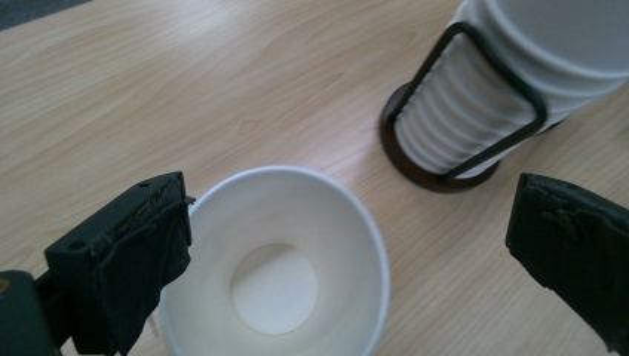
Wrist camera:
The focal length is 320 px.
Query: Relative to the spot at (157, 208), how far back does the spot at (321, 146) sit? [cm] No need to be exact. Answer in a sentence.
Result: From the viewpoint, the spot at (321, 146) is farther than the spot at (157, 208) by approximately 19 cm.
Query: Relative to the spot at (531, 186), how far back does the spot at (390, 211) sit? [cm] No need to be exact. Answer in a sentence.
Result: From the viewpoint, the spot at (390, 211) is farther than the spot at (531, 186) by approximately 18 cm.
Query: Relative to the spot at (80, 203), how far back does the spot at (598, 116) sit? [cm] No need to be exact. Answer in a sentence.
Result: From the viewpoint, the spot at (598, 116) is farther than the spot at (80, 203) by approximately 9 cm.
